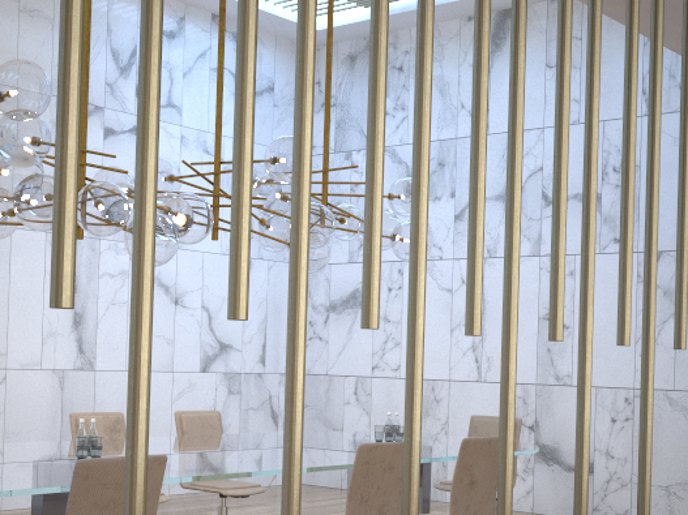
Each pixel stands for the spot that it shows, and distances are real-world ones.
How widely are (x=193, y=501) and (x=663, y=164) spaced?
17.7 ft

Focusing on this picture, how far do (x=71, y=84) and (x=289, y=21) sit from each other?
38.1ft

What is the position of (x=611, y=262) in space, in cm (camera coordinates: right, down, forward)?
(248, 6, 1091)

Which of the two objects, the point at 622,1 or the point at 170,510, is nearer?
the point at 622,1

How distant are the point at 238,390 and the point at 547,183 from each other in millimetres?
3878

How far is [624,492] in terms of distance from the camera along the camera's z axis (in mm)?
10600

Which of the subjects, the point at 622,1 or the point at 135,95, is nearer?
the point at 622,1

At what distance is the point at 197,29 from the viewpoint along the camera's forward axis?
39.5ft

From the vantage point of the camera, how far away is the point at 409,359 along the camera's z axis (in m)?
1.52

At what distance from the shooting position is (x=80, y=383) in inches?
420

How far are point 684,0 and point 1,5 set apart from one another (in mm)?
8876

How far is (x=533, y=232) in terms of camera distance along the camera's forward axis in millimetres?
11452

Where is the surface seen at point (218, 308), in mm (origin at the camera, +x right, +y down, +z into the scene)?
(-1319, 536, 12128)

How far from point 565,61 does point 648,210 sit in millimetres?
389

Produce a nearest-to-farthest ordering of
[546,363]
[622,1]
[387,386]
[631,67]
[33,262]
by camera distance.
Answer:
[631,67]
[622,1]
[33,262]
[546,363]
[387,386]

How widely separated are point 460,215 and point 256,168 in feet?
13.4

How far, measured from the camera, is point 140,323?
1.15 m

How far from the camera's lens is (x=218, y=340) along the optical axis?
12108 mm

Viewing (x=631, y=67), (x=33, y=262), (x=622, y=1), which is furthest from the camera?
(x=33, y=262)

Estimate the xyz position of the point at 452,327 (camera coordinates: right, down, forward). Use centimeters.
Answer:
(111, 73, 1193)

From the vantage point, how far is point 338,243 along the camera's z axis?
12968 mm

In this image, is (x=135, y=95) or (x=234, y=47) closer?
(x=135, y=95)

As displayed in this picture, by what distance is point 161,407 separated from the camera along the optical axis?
37.5 feet
